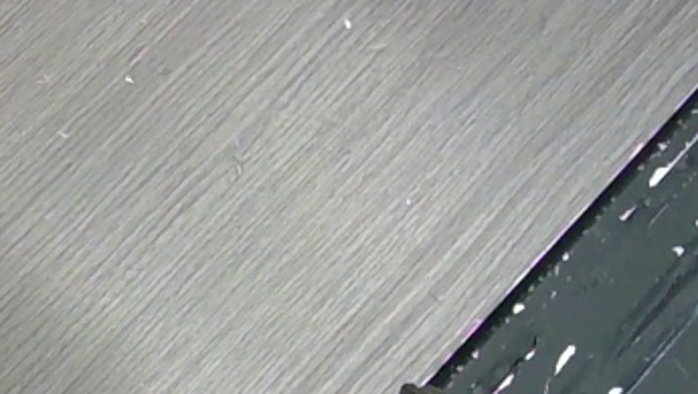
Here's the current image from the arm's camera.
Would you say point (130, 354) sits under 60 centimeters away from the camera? yes
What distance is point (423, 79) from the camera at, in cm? 39.0
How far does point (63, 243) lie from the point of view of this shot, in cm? 32.4
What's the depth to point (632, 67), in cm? 42.6
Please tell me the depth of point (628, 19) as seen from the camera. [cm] 42.9
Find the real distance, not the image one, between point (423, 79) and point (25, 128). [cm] 16.7
